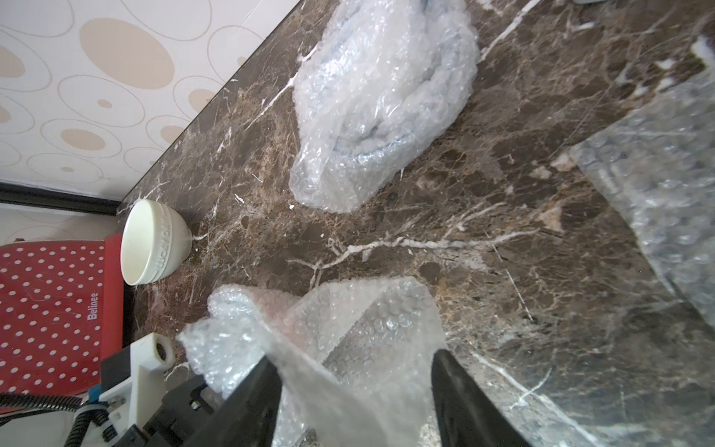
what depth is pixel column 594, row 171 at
148 millimetres

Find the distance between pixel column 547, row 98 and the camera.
169 millimetres

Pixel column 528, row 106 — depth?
174 millimetres

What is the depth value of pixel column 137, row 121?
470 millimetres

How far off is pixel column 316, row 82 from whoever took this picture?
183 millimetres

